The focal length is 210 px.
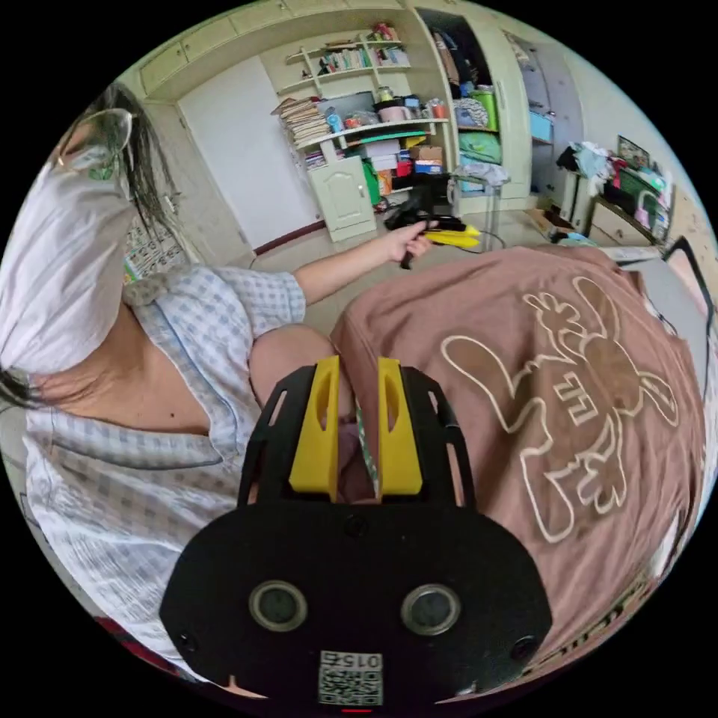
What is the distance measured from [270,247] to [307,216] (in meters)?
0.57

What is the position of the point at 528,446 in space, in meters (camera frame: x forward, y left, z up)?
(0.158, -0.168, -0.081)

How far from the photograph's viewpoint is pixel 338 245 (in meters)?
1.80

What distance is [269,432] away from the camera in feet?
0.25

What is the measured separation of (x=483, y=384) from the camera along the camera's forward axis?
0.21 meters

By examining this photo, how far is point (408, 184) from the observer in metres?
1.70

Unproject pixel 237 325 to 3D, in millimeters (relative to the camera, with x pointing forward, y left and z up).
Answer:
(287, 180, 56)

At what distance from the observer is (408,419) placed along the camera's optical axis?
80 millimetres

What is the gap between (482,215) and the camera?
5.243 ft

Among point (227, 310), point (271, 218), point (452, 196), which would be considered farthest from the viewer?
point (271, 218)

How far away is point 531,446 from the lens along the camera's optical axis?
0.16m

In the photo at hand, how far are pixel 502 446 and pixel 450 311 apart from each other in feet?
0.62

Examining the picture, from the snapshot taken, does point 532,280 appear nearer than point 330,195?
Yes

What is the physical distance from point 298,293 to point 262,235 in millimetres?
2515

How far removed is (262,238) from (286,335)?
259.7 centimetres

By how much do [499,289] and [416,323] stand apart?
16.8cm

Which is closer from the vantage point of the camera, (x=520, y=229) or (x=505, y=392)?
(x=505, y=392)

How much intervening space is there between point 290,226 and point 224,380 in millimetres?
2588

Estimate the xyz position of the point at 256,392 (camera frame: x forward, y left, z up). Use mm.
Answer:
(309, 158, -46)

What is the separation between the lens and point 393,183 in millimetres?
1691

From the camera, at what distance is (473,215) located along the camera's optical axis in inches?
63.72

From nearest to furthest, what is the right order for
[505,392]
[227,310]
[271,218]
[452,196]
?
[505,392], [227,310], [452,196], [271,218]
